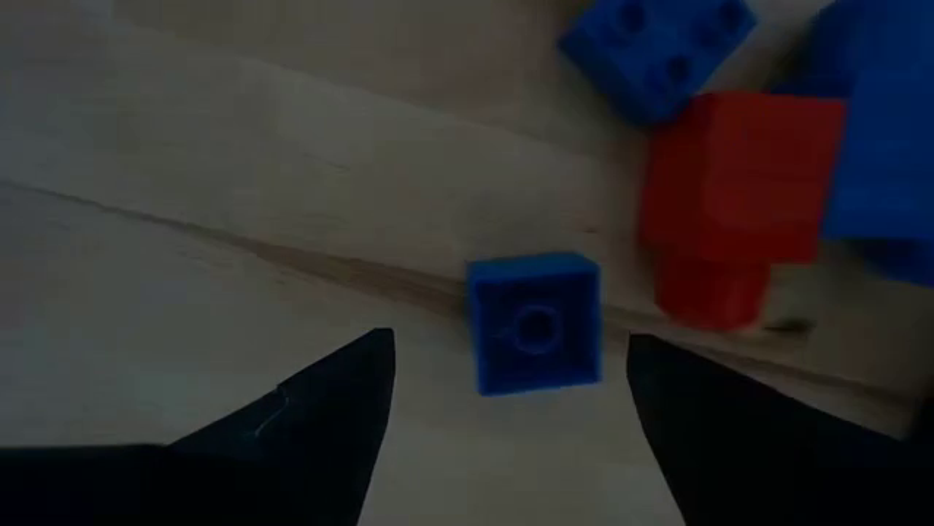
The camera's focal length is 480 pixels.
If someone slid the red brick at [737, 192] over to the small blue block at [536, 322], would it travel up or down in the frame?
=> down
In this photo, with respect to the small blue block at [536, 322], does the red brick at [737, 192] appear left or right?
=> right
